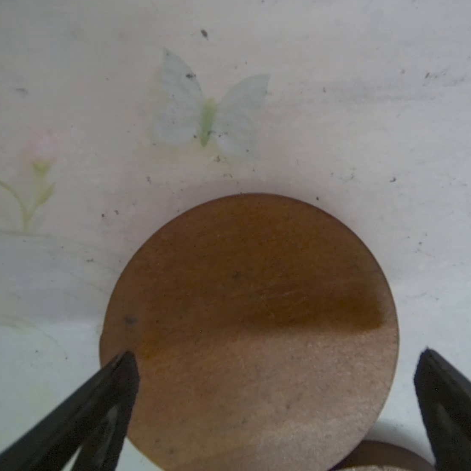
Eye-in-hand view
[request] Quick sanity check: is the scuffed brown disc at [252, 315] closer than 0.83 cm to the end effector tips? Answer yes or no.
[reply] no
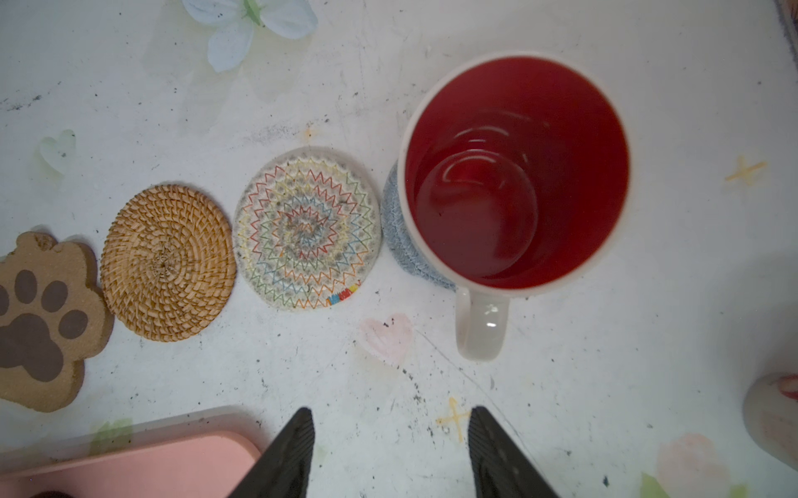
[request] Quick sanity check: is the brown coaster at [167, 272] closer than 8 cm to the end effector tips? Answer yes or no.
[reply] no
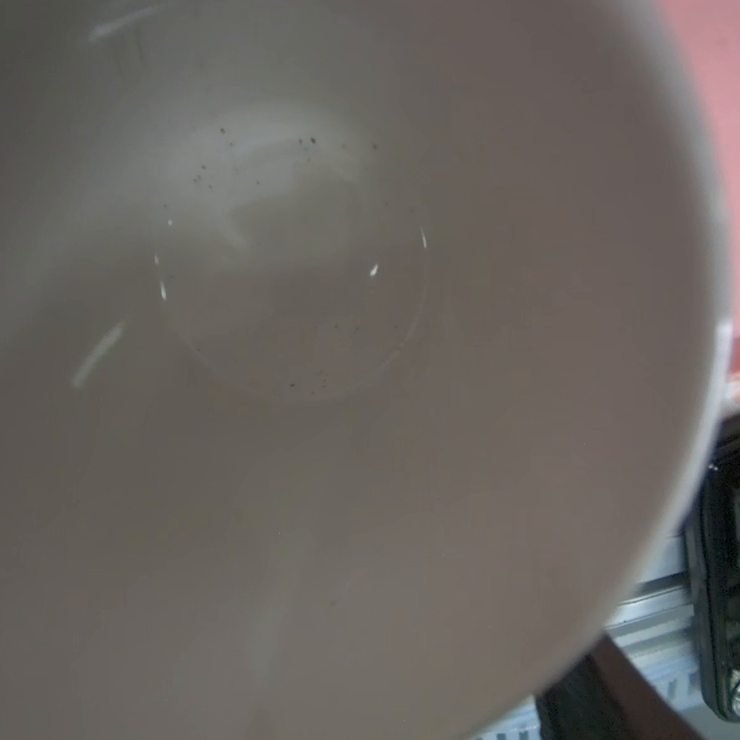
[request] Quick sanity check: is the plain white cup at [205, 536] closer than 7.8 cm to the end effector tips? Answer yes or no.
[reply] yes
